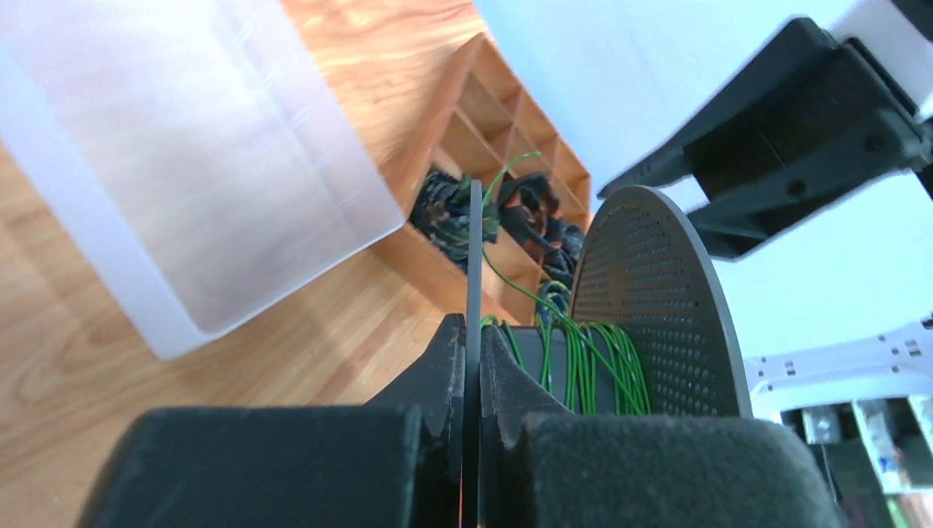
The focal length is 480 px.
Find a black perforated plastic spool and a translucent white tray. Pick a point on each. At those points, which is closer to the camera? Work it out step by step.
Black perforated plastic spool: pixel (646, 285), depth ~ 16.7 cm
Translucent white tray: pixel (179, 138), depth ~ 30.0 cm
Depths: 16.7 < 30.0
Closer to the camera: black perforated plastic spool
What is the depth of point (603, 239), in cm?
20.8
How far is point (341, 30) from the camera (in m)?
0.457
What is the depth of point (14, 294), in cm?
21.9
